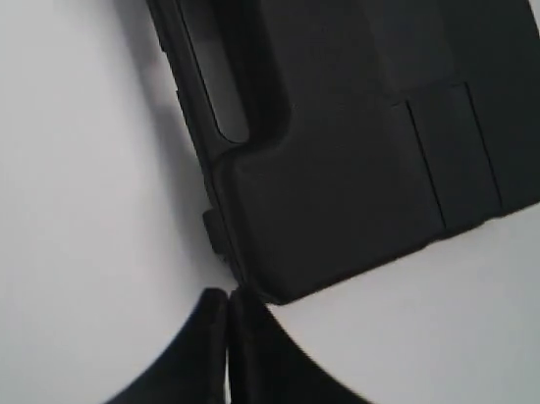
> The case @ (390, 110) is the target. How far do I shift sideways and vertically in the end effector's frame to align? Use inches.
Right: 3.4 inches / up: 1.3 inches
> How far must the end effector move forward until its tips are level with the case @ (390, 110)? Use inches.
6.3 inches
